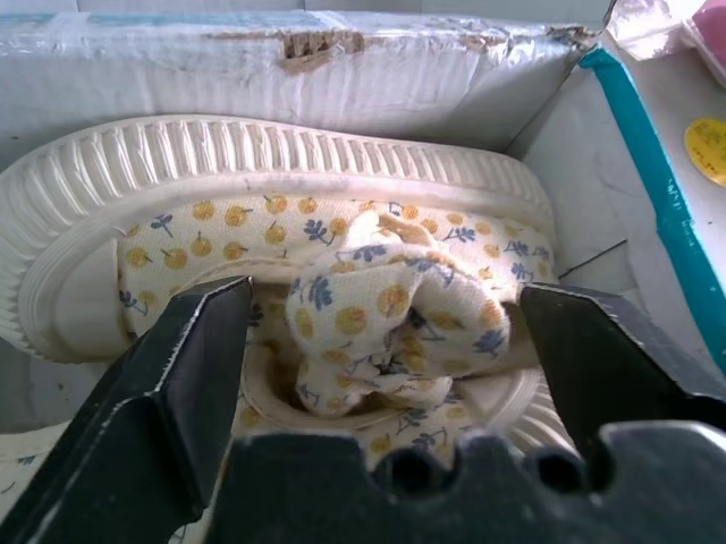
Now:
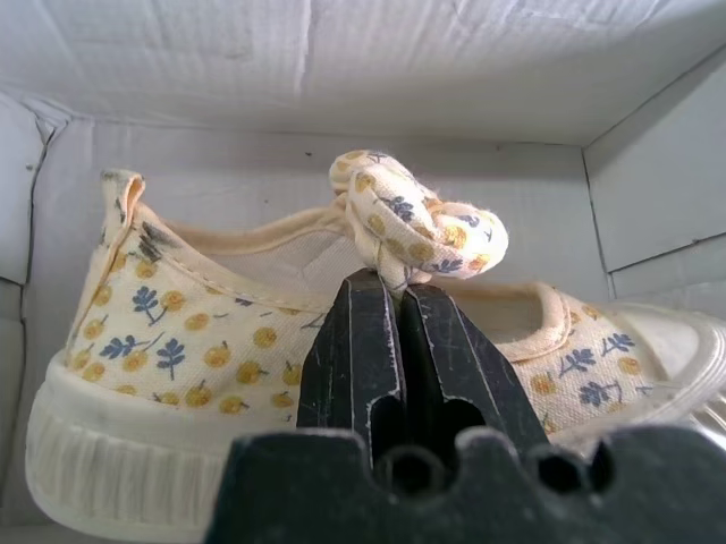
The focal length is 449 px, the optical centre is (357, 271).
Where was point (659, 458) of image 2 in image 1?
on the gripper
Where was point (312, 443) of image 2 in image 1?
on the gripper
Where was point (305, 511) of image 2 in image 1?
on the gripper
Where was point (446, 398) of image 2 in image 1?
on the gripper
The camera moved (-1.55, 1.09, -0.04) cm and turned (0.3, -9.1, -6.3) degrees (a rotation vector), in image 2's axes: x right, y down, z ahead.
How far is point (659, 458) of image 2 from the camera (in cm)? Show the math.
Same point in image 1: it moves with the camera, so can't triangulate
Depth ~ 5.7 cm
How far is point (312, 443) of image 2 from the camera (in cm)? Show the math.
Same point in image 1: it moves with the camera, so can't triangulate
Depth ~ 5.7 cm
